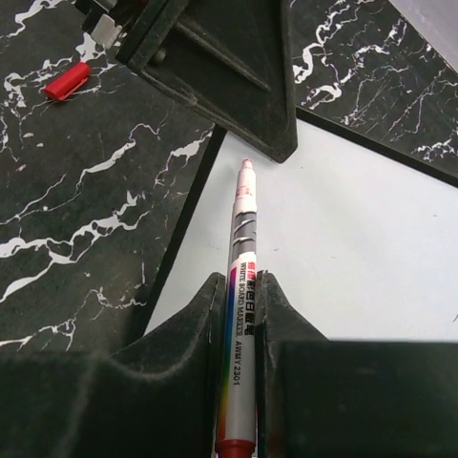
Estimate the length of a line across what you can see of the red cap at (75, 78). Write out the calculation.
Real span ≈ 4.4 cm
Edges: (49, 98), (90, 67)
Span in the image = sqrt((90 - 49)^2 + (98 - 67)^2) = 51 px
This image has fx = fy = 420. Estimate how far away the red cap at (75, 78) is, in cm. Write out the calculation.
Depth = focal length * real span / span in the image = 420 * 4.4 / 51 = 36.2 cm
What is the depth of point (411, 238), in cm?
23.0
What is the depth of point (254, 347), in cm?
11.8
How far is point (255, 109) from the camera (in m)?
0.173
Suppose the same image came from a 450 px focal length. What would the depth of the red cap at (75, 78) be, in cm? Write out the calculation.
Depth = focal length * real span / span in the image = 450 * 4.4 / 51 = 38.8 cm
